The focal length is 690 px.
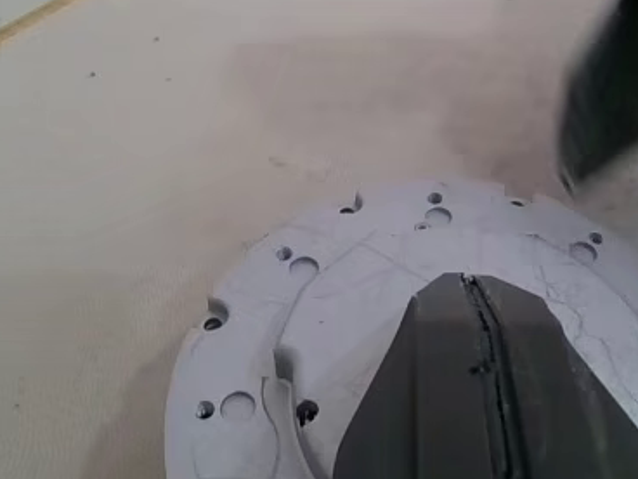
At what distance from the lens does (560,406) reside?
0.059m

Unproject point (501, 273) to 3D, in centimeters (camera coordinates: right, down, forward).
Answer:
(3.0, 0.6, 11.0)

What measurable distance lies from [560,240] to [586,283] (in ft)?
0.036

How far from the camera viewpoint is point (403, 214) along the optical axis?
0.123 m

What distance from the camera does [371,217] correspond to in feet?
0.406

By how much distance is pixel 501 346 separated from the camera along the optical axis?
0.217 ft

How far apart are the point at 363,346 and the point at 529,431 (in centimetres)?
4.5

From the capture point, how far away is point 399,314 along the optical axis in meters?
0.104

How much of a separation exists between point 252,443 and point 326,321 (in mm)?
21

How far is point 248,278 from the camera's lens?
116 millimetres

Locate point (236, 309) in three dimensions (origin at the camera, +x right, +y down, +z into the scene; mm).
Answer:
(-13, 11, 112)

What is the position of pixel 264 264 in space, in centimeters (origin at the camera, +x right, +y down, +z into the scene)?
(-0.9, 0.4, 11.8)

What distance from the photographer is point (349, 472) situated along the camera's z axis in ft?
0.200

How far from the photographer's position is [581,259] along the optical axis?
0.377 feet

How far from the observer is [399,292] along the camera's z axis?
10.7cm
